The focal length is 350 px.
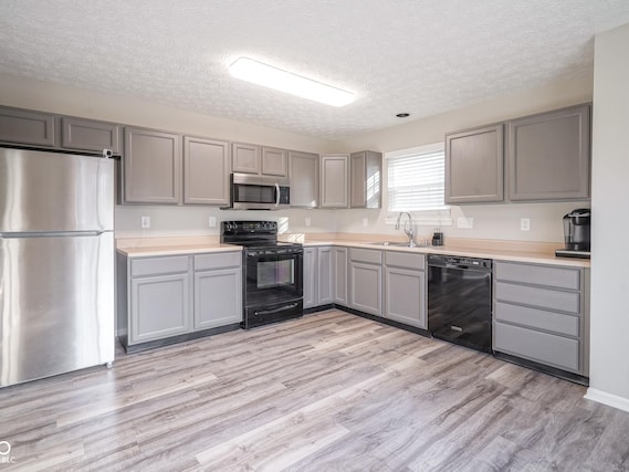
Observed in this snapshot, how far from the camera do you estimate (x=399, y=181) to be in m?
4.61

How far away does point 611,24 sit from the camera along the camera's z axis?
2.20 m

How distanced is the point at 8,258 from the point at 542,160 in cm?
418

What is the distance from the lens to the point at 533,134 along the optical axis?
297cm

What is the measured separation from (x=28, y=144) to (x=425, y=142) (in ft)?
13.1

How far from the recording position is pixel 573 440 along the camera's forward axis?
6.33 feet

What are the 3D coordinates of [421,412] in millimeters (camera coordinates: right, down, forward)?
(687, 1130, 2215)

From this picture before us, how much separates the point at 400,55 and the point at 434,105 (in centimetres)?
131

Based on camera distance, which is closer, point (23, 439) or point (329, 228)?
point (23, 439)

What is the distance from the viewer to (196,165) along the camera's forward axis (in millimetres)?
3787

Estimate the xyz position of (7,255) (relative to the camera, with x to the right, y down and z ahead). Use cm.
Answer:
(-216, 14, 248)

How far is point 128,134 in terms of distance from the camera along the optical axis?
3.35 meters

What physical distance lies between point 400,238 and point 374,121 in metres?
1.53

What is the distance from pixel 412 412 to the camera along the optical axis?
2.22m

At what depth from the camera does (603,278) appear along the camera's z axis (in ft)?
7.64

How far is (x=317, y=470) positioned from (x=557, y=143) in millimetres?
2956

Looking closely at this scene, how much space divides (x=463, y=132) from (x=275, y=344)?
2.83 m

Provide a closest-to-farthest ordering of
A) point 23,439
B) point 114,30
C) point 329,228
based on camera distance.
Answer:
point 23,439 < point 114,30 < point 329,228

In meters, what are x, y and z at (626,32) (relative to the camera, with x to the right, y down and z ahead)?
(2.00, -1.31, 2.21)

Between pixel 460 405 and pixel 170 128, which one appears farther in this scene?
pixel 170 128

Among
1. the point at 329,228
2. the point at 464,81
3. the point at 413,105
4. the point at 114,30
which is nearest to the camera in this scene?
the point at 114,30

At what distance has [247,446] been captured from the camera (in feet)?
6.24

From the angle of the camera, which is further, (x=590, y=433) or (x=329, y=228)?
(x=329, y=228)
